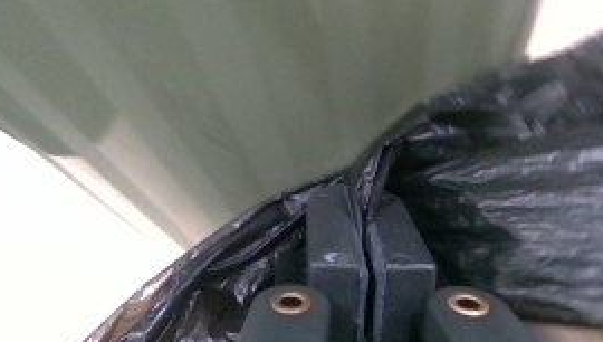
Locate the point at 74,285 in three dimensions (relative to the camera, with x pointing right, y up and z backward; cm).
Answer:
(-9.5, -4.8, -20.1)

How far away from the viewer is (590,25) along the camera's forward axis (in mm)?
231

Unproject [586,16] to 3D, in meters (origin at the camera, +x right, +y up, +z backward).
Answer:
(0.137, 0.074, -0.235)

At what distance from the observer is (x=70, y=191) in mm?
233

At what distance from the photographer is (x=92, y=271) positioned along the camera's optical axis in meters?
0.203

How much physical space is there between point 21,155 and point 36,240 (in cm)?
6.0

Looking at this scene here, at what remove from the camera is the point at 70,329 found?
0.189 metres

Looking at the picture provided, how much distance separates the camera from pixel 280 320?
65mm

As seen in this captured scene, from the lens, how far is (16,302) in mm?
201

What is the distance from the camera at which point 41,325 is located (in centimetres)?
19.2

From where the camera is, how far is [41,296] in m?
0.200

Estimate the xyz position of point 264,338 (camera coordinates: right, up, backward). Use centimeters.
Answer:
(-0.5, -2.2, -6.2)

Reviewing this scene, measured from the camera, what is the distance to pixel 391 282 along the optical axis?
7.5cm
